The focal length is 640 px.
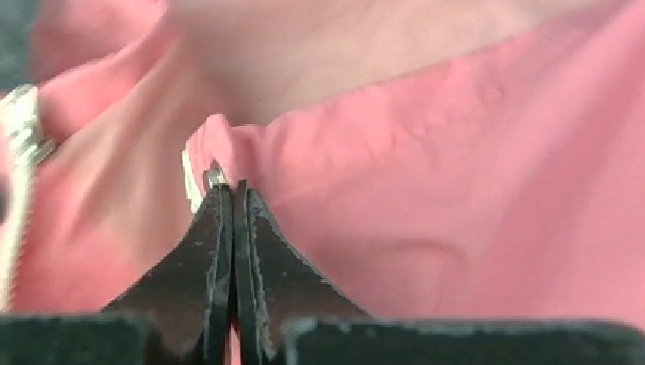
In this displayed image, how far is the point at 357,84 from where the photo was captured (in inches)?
11.85

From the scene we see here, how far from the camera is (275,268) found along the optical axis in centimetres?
9.5

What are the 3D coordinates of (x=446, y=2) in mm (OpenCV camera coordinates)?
(57, -85, 302)

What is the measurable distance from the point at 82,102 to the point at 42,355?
0.631 feet

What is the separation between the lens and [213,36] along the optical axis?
31.7cm

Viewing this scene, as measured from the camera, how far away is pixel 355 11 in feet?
1.010

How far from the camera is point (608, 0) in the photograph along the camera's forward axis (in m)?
0.279

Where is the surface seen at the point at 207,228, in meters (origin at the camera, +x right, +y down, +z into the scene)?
(-0.020, 0.008, 0.113)

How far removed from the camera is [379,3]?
1.009 ft

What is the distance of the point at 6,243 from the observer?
7.89 inches

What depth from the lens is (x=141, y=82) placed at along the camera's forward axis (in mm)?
216

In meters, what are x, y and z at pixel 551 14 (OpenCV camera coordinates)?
(0.099, -0.075, 0.289)

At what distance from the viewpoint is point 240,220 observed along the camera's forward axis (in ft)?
0.389

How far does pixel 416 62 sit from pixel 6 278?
195 millimetres

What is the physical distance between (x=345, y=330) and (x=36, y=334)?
1.6 cm
